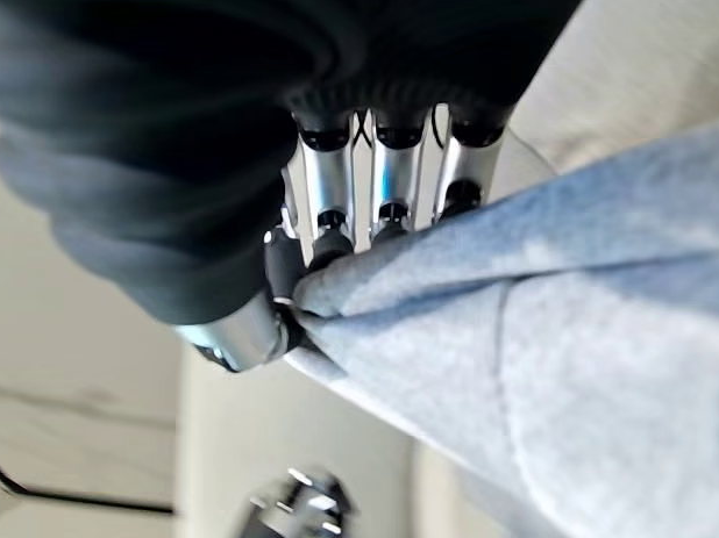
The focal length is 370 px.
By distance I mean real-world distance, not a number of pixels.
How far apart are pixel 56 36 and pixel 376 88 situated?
0.051m

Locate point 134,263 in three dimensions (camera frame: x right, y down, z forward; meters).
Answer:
(-0.042, -0.001, 0.067)

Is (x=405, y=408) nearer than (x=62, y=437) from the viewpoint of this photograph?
Yes

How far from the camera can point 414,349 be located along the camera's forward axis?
0.265 ft

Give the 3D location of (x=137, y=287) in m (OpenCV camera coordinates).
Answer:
(-0.045, 0.004, 0.073)

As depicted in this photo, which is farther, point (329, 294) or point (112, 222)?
point (329, 294)

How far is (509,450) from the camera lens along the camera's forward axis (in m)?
0.069

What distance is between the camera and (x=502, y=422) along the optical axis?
6.9 cm

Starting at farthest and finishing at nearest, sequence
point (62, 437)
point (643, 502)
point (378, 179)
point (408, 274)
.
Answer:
1. point (62, 437)
2. point (378, 179)
3. point (408, 274)
4. point (643, 502)

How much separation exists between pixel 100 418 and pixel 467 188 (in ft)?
3.576

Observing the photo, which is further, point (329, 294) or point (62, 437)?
point (62, 437)

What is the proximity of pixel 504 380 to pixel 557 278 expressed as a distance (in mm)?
21

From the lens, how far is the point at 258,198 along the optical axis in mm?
69

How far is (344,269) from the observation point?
10.0 cm

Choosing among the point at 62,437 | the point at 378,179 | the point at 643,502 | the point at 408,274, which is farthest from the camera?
the point at 62,437

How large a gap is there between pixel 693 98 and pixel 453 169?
0.197 metres

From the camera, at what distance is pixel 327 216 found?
155 mm

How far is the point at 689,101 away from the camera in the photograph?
227 millimetres

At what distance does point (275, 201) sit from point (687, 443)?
2.93 inches

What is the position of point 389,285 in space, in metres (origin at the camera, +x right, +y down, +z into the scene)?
(0.007, 0.004, 0.087)

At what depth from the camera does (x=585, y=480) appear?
5.7 cm

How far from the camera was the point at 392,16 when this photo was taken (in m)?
0.059

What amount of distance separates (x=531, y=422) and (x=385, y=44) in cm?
6.9
